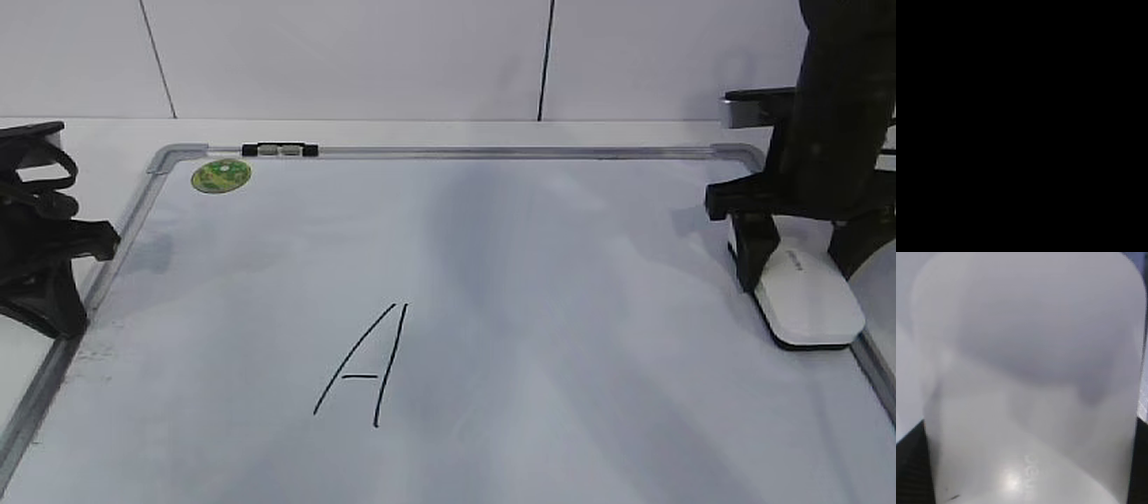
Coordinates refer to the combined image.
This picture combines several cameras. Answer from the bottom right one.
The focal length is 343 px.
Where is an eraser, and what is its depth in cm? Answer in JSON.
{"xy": [1029, 348], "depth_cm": 8.9}
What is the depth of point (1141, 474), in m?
0.097
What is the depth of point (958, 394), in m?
0.092
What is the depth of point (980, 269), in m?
0.085
